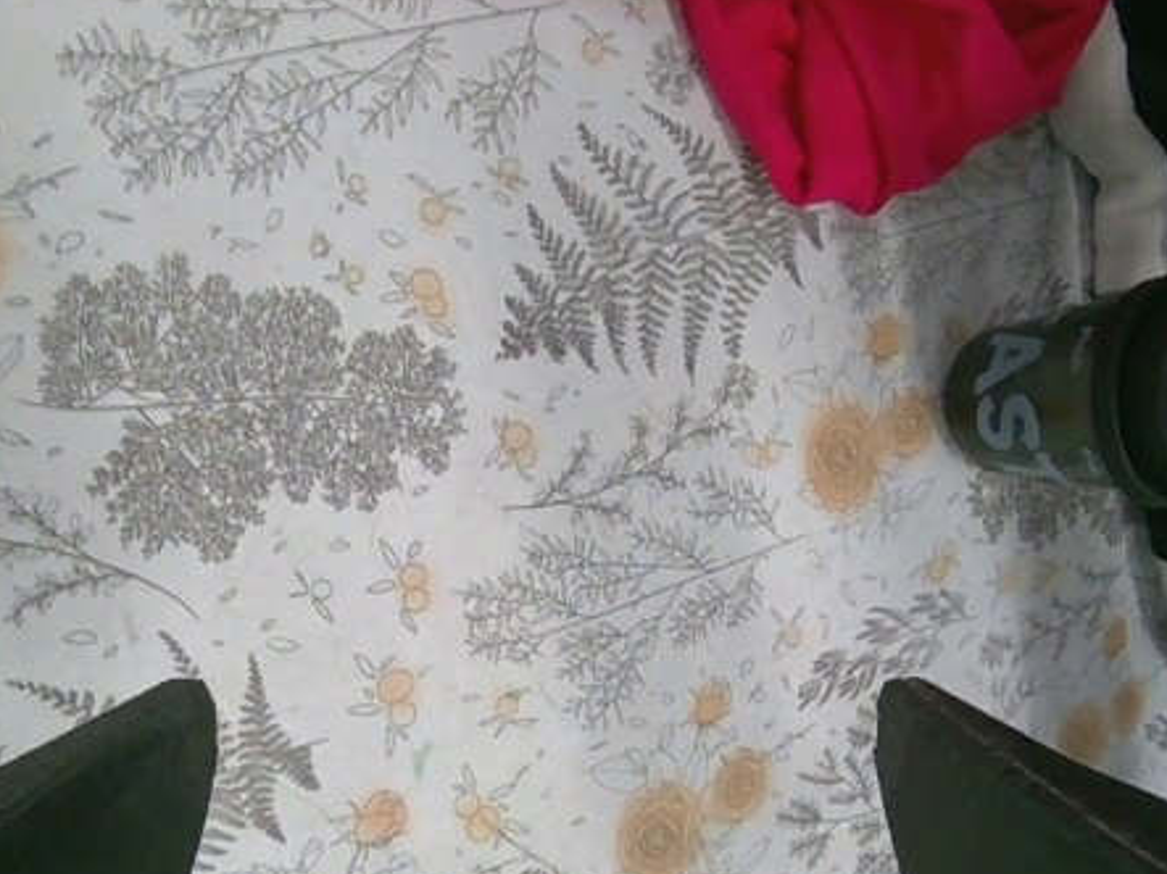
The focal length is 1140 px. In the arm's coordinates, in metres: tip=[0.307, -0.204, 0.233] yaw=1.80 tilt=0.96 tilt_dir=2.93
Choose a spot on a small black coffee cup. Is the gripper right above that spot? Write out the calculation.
Small black coffee cup: at (1107, 396)
Where the gripper would land: (170, 583)
Offset right in the picture ~ 0.310 m
Offset up in the picture ~ 0.065 m
Picture right, in the arm's axes = (cos(yaw), sin(yaw)) = (cos(1.80), sin(1.80)) = (-0.227, 0.974)
Picture up, in the arm's axes = (-sin(yaw), cos(yaw)) = (-0.974, -0.227)
Move = offset right * picture right + offset up * picture up = 0.310 * (-0.227, 0.974) + 0.065 * (-0.974, -0.227) = (-0.134, 0.287) m
Goal = tip + move = (0.307, -0.204) + (-0.134, 0.287) = (0.173, 0.083) m
Length of the move = sqrt((-0.134)**2 + 0.287**2) = 0.317 m
Lined up (within 0.02 m)? 0.317 >= 0.02, so no
